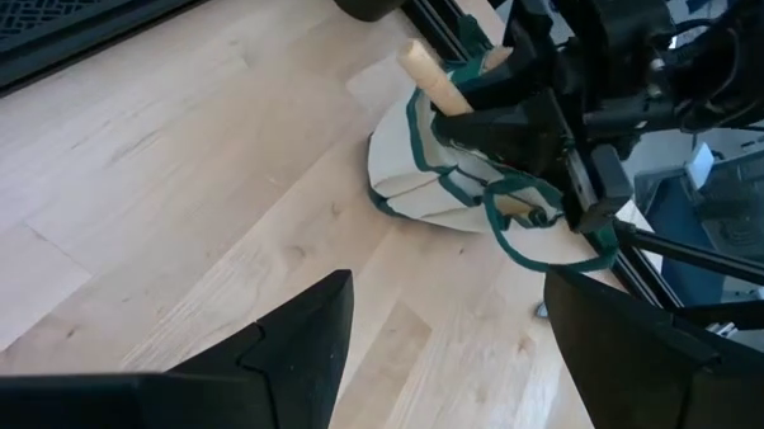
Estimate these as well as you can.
depth from camera, the wooden handle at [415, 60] vs the bag at [438, 185]: closer
Vertical direction of the bag at [438, 185] from the wooden handle in the frame: down
